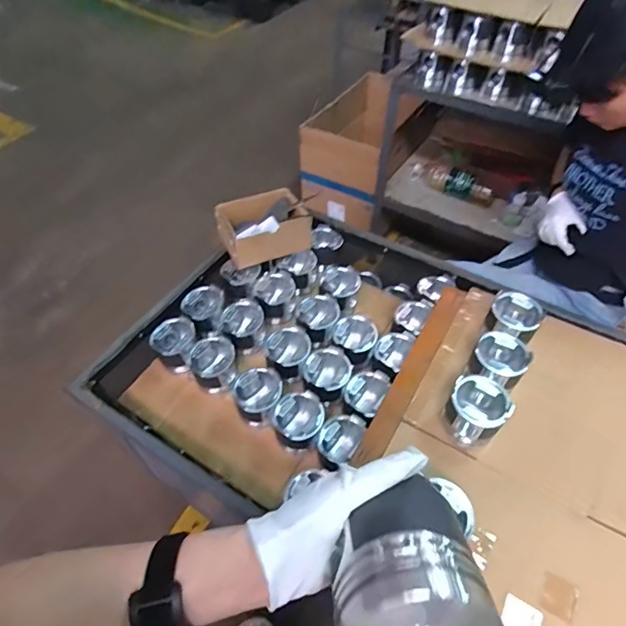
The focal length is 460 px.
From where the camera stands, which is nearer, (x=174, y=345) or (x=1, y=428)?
(x=174, y=345)

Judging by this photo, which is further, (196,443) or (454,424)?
(196,443)

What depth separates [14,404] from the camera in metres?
1.685

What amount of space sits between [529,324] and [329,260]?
0.509 meters

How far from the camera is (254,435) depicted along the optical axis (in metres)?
0.957

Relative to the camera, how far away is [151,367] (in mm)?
1053

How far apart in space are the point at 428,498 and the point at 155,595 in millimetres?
200

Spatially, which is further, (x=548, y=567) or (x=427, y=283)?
(x=427, y=283)

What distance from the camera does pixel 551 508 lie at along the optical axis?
0.774 m

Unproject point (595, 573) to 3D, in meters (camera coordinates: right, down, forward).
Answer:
(0.432, 0.399, 0.707)

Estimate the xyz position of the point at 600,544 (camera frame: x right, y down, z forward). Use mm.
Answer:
(454, 366, 730)

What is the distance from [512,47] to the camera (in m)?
1.289

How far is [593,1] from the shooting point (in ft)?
2.481

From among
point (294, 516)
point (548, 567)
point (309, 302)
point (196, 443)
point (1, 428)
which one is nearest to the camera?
point (294, 516)

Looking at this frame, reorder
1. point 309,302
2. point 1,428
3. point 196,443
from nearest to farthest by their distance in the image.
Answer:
point 196,443 → point 309,302 → point 1,428

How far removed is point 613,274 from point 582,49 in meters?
0.507

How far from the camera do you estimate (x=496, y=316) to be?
3.081ft

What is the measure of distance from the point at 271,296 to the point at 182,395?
0.309m

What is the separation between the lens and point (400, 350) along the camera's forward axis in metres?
1.026

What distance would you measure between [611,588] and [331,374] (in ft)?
1.925

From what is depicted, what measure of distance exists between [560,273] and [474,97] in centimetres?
65.8

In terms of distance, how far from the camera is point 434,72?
143.8 cm

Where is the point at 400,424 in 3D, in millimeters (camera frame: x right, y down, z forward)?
(165, 209, 869)
